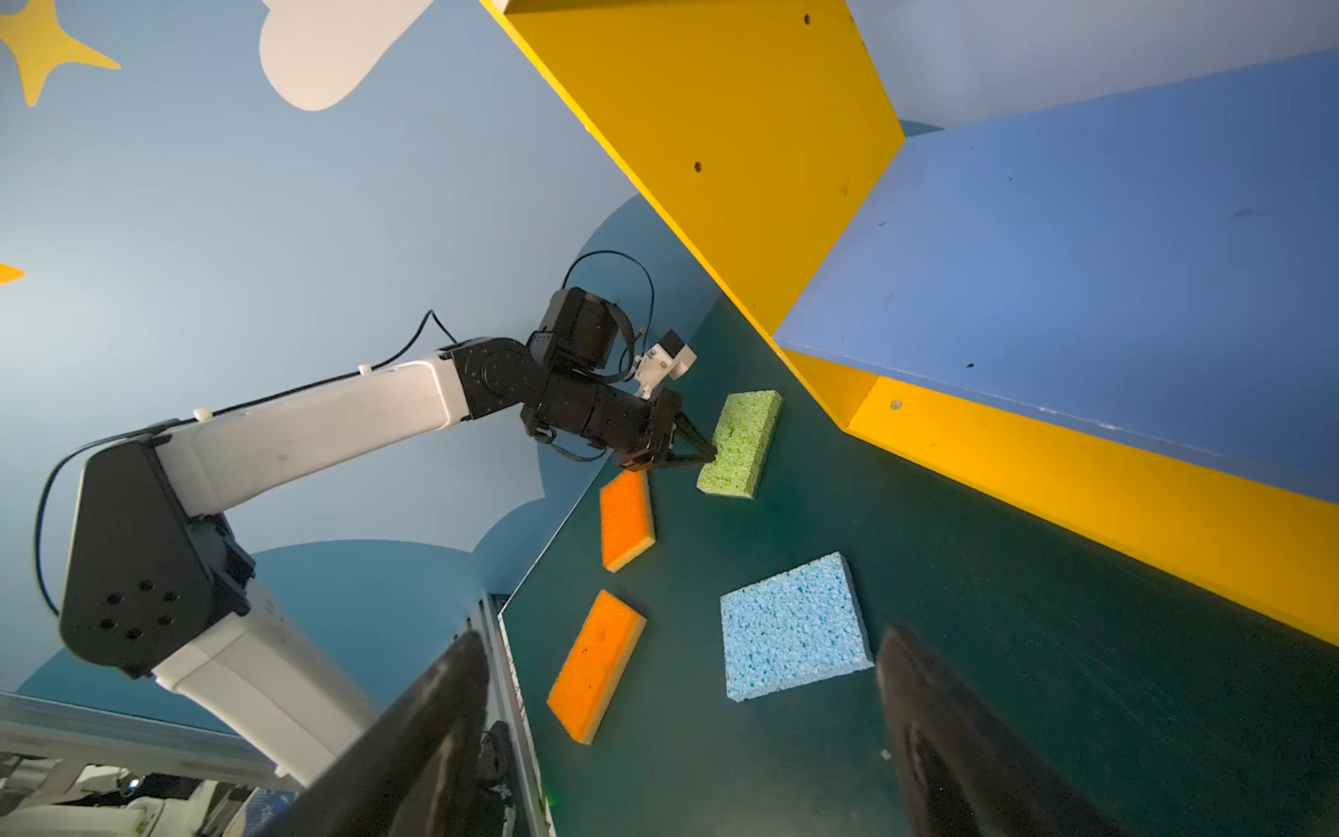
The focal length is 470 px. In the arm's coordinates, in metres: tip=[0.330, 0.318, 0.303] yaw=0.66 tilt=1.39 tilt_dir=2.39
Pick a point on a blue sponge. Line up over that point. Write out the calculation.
Blue sponge: pixel (792, 626)
Going straight down, the gripper lands: below the picture
Gap right in the picture ≈ -0.100 m
Gap up in the picture ≈ 0.129 m
Picture right, in the arm's axes = (cos(yaw), sin(yaw)) = (cos(0.66), sin(0.66)) = (0.790, 0.613)
Picture up, in the arm's axes = (-sin(yaw), cos(yaw)) = (-0.613, 0.790)
Move = gap right × picture right + gap up × picture up = -0.100 × (0.790, 0.613) + 0.129 × (-0.613, 0.790) = (-0.158, 0.041) m
New position = tip + move = (0.330, 0.318) + (-0.158, 0.041) = (0.172, 0.359) m
Length of the move = √((-0.158)² + 0.041²) = 0.163 m
Already lined up (within 0.02 m)? 0.163 ≥ 0.02, so no
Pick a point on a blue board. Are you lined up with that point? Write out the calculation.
Blue board: pixel (1081, 266)
Going straight down, the gripper lands: below the picture
Gap right in the picture ≈ 0.156 m
Gap up in the picture ≈ 0.179 m
Picture right, in the arm's axes = (cos(yaw), sin(yaw)) = (cos(0.66), sin(0.66)) = (0.790, 0.613)
Picture up, in the arm's axes = (-sin(yaw), cos(yaw)) = (-0.613, 0.790)
Move = gap right × picture right + gap up × picture up = 0.156 × (0.790, 0.613) + 0.179 × (-0.613, 0.790) = (0.014, 0.237) m
New position = tip + move = (0.330, 0.318) + (0.014, 0.237) = (0.344, 0.555) m
Length of the move = √(0.014² + 0.237²) = 0.237 m
Lined up (within 0.02 m)? 0.237 ≥ 0.02, so no
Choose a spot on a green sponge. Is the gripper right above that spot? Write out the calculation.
Green sponge: pixel (746, 423)
Going straight down, the gripper lands: below the picture
Gap right in the picture ≈ -0.104 m
Gap up in the picture ≈ 0.339 m
Picture right, in the arm's axes = (cos(yaw), sin(yaw)) = (cos(0.66), sin(0.66)) = (0.790, 0.613)
Picture up, in the arm's axes = (-sin(yaw), cos(yaw)) = (-0.613, 0.790)
Move = gap right × picture right + gap up × picture up = -0.104 × (0.790, 0.613) + 0.339 × (-0.613, 0.790) = (-0.290, 0.204) m
New position = tip + move = (0.330, 0.318) + (-0.290, 0.204) = (0.040, 0.522) m
Length of the move = √((-0.290)² + 0.204²) = 0.355 m
Lined up (within 0.02 m)? 0.355 ≥ 0.02, so no
